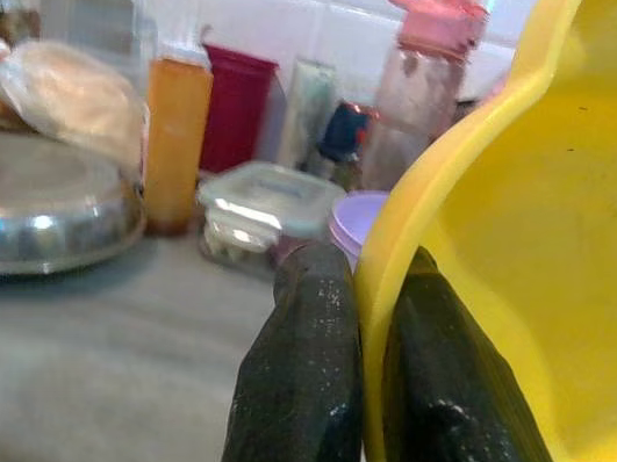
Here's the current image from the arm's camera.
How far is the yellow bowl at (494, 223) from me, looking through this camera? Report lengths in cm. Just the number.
12.2
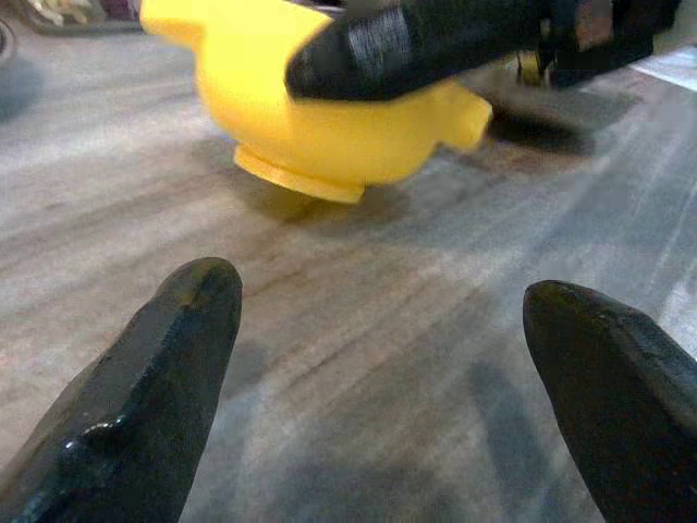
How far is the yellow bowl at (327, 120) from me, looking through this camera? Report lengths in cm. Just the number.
14.3
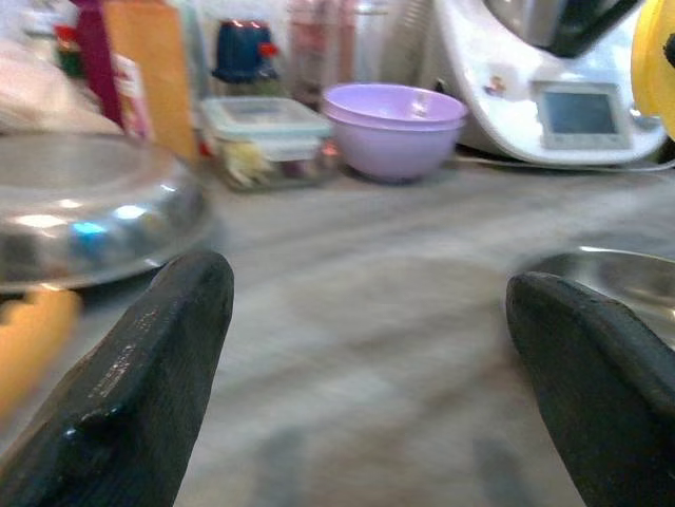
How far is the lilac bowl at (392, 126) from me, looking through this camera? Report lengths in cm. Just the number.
38.0
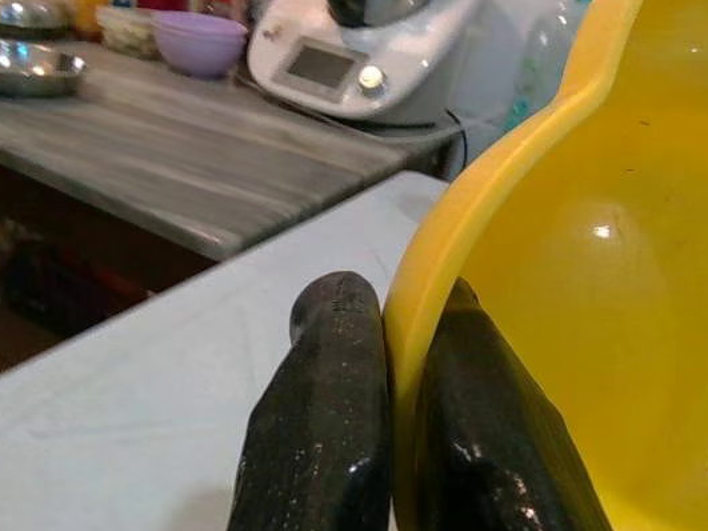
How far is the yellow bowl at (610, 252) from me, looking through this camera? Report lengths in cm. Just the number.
13.3
